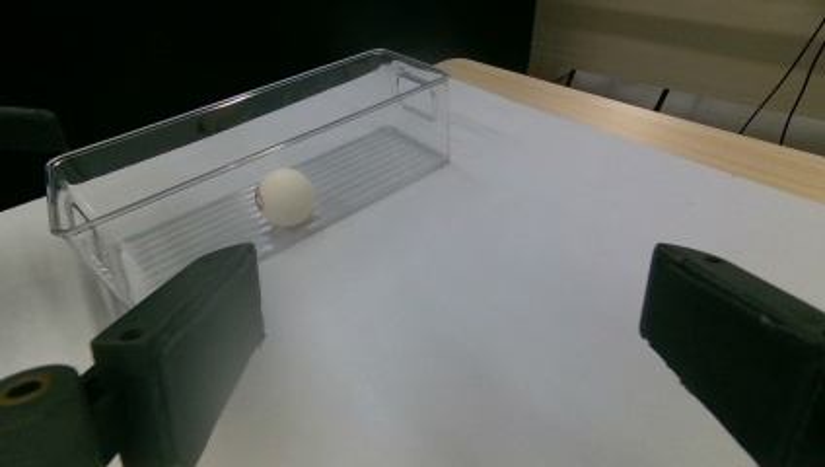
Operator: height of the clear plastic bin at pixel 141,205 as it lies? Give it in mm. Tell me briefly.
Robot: It's 74 millimetres tall.
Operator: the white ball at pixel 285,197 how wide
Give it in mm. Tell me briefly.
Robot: 36 millimetres wide.
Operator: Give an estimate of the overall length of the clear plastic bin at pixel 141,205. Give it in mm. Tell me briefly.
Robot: Somewhere around 242 millimetres.
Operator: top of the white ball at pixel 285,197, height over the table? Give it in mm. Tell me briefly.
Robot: Its top is 56 millimetres up.
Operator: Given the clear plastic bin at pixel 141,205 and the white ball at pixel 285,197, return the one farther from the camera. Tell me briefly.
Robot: The white ball, it's more distant.
